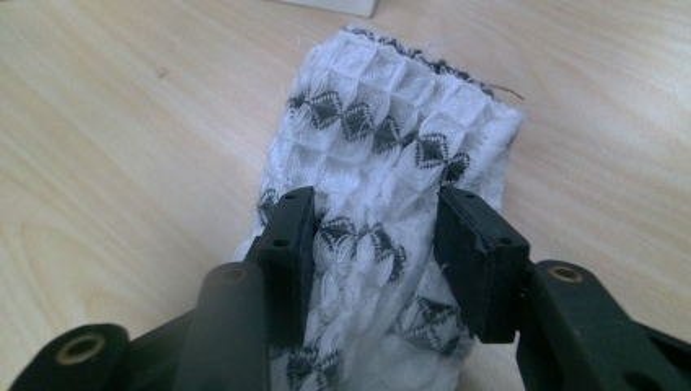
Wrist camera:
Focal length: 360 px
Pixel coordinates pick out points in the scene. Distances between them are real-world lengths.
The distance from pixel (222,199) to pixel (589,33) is 175 millimetres.
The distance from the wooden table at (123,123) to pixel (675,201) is 216 millimetres.
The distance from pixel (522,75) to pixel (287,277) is 135 millimetres.
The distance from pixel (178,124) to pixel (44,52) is 92 millimetres.
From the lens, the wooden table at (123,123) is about 152 millimetres away.
